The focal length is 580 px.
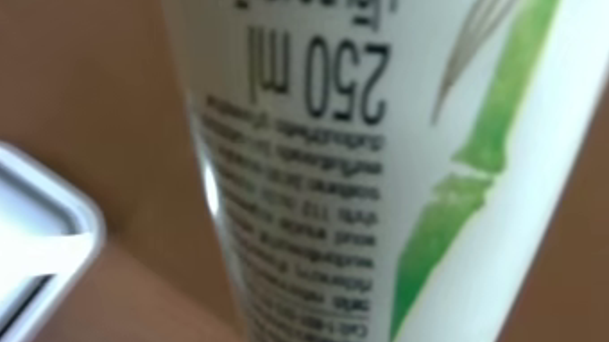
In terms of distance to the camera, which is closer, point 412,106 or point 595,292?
point 412,106

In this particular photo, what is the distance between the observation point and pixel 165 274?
1.389ft

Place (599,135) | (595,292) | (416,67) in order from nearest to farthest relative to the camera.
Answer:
(416,67)
(599,135)
(595,292)

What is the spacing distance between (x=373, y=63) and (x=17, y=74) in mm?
377

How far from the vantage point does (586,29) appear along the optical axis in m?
0.052

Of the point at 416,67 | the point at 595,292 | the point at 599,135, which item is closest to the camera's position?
the point at 416,67

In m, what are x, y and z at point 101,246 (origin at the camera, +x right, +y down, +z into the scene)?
(-0.137, 0.051, 0.408)

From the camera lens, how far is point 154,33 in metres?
0.322

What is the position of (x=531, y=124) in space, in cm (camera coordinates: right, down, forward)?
(2.2, -0.4, 5.4)

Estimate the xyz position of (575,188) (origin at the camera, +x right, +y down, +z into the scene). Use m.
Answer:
(0.140, 0.009, 0.288)

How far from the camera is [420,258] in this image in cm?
5.5

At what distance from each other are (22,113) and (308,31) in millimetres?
393

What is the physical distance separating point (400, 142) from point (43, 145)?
1.321 ft

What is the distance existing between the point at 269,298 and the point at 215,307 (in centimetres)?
38.6

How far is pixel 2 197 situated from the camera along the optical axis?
0.997 feet

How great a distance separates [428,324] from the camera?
58 mm

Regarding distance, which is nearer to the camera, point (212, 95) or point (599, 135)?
point (212, 95)

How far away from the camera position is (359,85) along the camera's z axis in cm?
4.9

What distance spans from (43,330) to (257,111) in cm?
35.7

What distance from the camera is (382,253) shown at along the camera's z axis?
0.055 m

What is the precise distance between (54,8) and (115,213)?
15.2 centimetres

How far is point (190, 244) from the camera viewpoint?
0.426 meters

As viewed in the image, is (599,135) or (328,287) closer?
(328,287)
